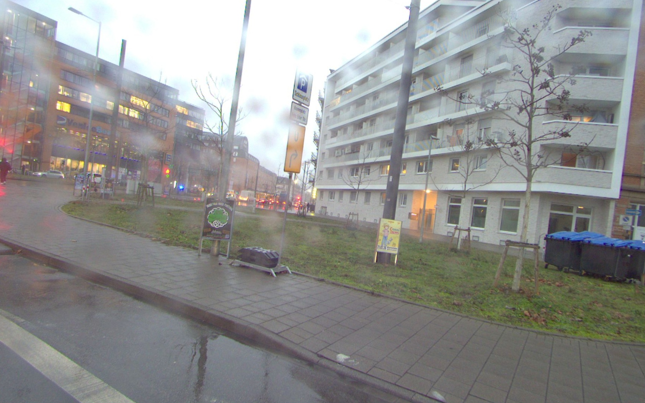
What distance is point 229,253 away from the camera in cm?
823

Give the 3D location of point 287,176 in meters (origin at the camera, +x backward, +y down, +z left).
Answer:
(-7.08, -0.46, 0.67)

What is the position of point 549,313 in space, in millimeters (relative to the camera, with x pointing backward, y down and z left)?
(-6511, 1929, -4065)

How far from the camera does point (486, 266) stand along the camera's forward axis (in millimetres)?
12403

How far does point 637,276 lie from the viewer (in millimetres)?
12428

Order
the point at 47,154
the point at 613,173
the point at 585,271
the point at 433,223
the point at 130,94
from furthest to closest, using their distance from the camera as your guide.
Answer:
1. the point at 47,154
2. the point at 433,223
3. the point at 613,173
4. the point at 130,94
5. the point at 585,271

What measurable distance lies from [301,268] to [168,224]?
21.0 feet

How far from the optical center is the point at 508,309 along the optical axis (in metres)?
6.52

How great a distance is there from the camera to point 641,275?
1224cm

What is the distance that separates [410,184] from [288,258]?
28.8m

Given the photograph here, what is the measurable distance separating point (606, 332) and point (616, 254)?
8.47 metres

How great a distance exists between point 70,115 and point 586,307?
317ft

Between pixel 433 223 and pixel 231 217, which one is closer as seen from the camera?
pixel 231 217

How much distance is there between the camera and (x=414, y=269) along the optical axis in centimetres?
994

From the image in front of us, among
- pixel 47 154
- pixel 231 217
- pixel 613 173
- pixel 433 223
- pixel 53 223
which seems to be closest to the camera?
pixel 231 217

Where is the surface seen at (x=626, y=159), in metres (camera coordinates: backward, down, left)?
(-22.49, -2.49, -18.61)

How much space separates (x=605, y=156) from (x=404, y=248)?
17.9 meters

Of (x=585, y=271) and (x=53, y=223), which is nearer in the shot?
(x=53, y=223)

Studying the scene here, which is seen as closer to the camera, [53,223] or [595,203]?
[53,223]

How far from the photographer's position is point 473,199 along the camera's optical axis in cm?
2951

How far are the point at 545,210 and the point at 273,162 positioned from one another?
2325 centimetres

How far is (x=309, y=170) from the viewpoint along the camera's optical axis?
7219mm

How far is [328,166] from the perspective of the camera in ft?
178
